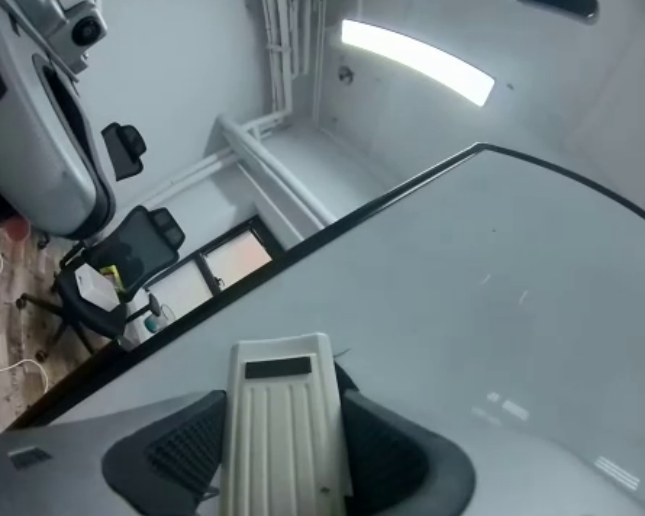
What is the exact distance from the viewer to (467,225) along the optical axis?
18.9 cm

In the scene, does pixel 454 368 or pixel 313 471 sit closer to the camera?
pixel 313 471

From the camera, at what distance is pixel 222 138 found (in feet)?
8.258

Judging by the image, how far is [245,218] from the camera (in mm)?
2506

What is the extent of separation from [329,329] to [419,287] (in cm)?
7.0

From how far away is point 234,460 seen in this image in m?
0.062

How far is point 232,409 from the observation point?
0.078 m

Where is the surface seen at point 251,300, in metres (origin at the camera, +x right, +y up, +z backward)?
(-0.060, -0.036, -0.178)

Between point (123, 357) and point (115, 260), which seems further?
point (115, 260)

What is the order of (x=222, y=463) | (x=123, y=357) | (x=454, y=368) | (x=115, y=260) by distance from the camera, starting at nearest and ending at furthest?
(x=222, y=463), (x=454, y=368), (x=123, y=357), (x=115, y=260)

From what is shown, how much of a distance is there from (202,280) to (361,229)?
7.868 ft

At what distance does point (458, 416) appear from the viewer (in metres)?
0.087

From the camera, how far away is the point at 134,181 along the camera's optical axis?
2000 millimetres

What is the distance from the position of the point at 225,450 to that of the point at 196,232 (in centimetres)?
249.5

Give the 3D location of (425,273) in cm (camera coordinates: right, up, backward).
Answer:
(7.6, -1.0, -16.0)

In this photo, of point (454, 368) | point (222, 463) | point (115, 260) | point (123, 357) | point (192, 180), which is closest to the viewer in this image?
point (222, 463)

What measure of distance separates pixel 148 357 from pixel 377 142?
282.1 cm

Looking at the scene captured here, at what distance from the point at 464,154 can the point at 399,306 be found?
0.299 metres

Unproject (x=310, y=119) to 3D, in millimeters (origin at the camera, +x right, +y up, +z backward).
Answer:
(-105, 1917, -2857)

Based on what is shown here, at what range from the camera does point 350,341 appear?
0.132 m

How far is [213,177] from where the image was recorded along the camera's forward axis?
2.464 metres

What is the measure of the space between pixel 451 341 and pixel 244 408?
119mm
